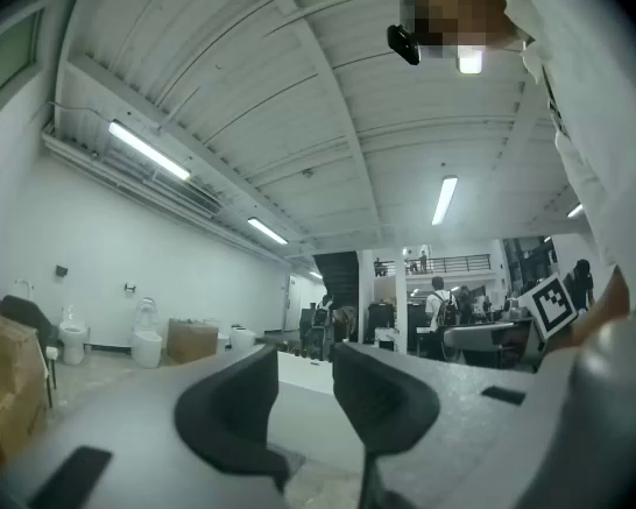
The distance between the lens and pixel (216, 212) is 2.95 meters.
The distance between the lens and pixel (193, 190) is 2.39 meters.
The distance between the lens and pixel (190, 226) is 3.10 meters.
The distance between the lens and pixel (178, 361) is 2.15 meters.
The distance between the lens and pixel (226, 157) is 2.05 meters.
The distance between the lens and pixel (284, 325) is 5.85 meters.
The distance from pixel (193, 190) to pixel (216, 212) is 0.63 meters.
